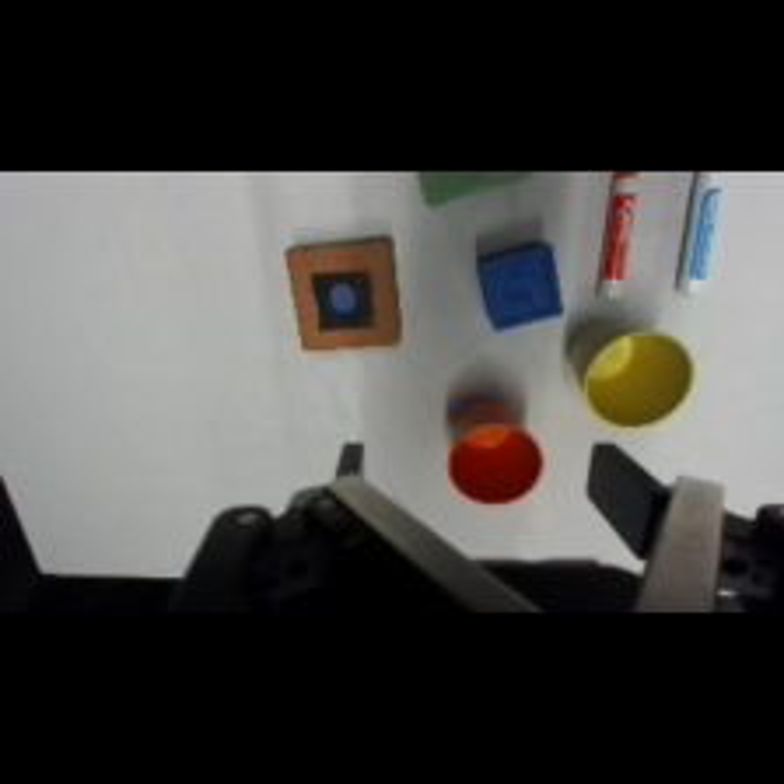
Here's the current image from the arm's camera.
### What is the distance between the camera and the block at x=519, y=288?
13.5 inches

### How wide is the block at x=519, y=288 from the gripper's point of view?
2.3 inches

